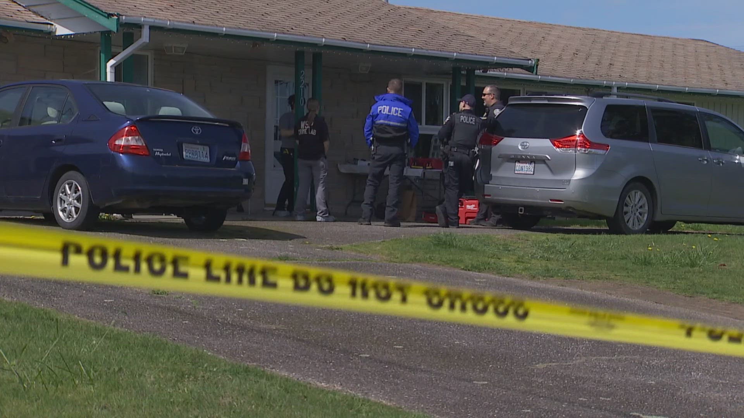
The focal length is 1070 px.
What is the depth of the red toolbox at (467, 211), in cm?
1436.7
